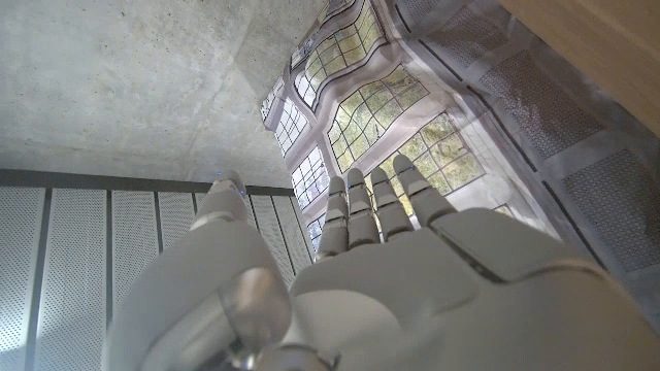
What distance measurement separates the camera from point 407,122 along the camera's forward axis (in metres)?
0.588

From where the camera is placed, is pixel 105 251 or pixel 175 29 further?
pixel 105 251

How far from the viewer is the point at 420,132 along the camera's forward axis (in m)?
0.572

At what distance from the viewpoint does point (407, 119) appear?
58.7cm

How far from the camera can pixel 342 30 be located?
811mm

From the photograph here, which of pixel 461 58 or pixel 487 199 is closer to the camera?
pixel 487 199

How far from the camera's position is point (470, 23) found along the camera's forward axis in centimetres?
56.2

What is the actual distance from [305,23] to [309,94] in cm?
36.1

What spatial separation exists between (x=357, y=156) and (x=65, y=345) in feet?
4.184

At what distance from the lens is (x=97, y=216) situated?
111.9cm

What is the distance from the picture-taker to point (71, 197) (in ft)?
3.598

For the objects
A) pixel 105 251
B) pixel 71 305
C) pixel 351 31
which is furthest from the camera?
pixel 105 251

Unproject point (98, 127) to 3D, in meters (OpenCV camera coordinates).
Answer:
(-1.001, -0.262, 1.015)

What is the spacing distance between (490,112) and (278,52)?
2.964ft

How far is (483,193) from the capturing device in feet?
1.594

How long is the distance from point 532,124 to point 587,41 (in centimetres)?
12.8

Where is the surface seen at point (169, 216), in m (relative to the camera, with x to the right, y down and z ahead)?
(-0.887, 0.133, 1.313)

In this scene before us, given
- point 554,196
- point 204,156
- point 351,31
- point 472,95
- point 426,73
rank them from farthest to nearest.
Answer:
point 204,156, point 351,31, point 426,73, point 472,95, point 554,196

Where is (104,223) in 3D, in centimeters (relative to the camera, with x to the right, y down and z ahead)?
(-107.6, 14.2, 112.2)

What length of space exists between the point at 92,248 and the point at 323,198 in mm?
1100

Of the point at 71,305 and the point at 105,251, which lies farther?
the point at 105,251

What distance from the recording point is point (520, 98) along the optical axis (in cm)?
46.1

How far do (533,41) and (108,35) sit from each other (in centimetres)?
123.1
